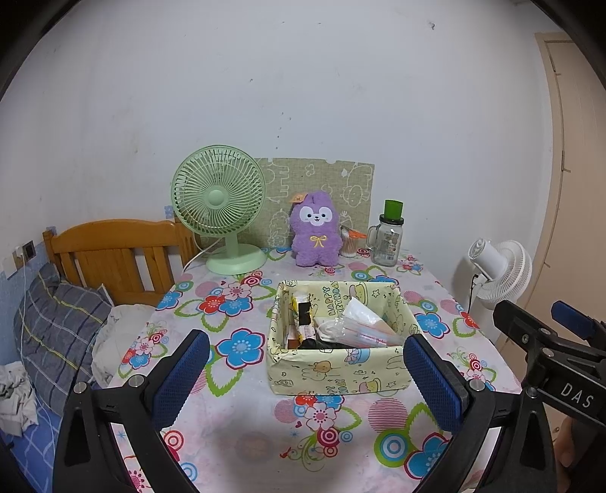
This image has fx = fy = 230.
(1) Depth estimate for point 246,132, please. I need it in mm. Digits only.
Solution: 590
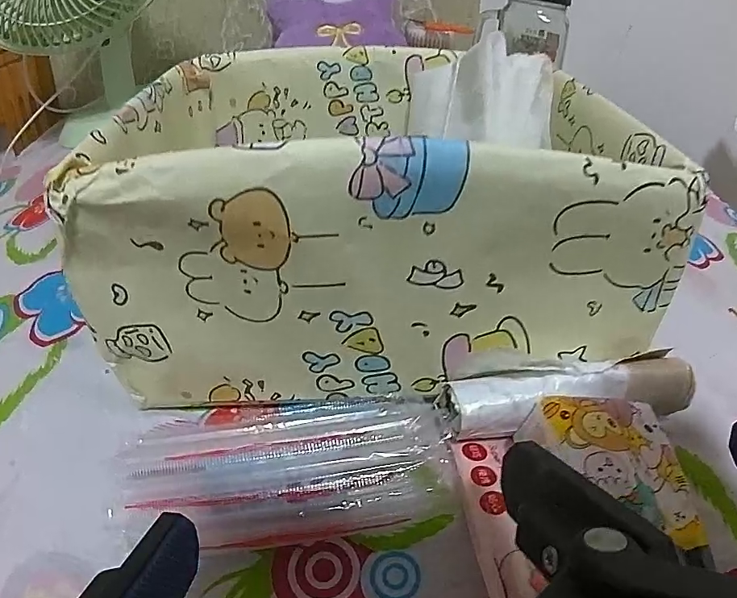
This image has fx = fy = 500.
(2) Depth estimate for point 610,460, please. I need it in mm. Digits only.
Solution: 118
